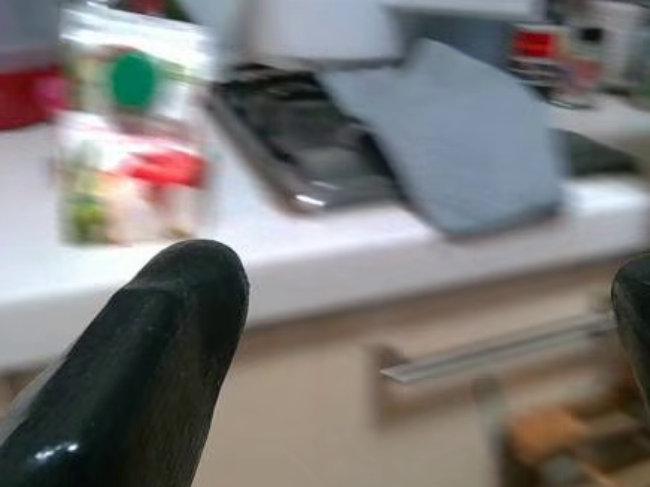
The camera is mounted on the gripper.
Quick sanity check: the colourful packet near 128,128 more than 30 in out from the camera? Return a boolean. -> False
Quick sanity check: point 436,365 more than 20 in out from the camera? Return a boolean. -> False
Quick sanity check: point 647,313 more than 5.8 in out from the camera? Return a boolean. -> False
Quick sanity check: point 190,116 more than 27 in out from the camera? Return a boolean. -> False
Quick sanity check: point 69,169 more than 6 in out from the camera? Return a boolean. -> True
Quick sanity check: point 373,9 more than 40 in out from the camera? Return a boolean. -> False
